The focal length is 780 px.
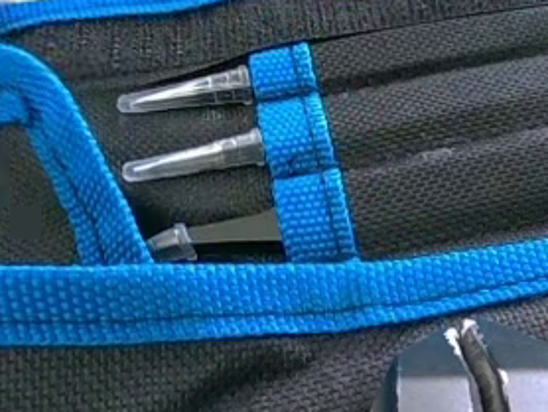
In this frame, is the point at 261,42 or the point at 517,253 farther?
the point at 261,42

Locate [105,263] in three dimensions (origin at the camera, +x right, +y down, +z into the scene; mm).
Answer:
(-26, 9, 124)

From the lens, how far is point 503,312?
109mm

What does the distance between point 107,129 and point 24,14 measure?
35mm

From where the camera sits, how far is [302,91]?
153mm

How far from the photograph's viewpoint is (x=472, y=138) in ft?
0.461

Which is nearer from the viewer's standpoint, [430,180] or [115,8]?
[430,180]

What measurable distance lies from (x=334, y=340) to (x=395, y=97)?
0.059 m

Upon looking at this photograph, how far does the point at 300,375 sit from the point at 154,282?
0.025 m

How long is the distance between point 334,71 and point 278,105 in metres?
0.014

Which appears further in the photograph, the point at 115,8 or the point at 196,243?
the point at 115,8

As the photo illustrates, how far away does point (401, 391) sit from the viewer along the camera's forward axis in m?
0.073

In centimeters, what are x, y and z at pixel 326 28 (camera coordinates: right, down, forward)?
(1.1, -3.6, 16.1)

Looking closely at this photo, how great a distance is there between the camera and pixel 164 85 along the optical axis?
16.2cm

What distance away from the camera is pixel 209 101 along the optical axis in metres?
0.159

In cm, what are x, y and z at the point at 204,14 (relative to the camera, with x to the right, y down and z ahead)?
(-1.4, -3.9, 16.9)

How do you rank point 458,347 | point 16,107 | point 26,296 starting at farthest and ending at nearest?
point 16,107 > point 26,296 > point 458,347

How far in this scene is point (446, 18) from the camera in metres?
0.159

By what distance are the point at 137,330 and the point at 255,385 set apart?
1.9 cm

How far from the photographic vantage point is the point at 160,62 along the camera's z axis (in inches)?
6.38

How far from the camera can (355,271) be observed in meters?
0.116

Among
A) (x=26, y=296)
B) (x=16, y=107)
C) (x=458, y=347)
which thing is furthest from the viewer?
(x=16, y=107)

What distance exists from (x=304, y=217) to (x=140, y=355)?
37 millimetres
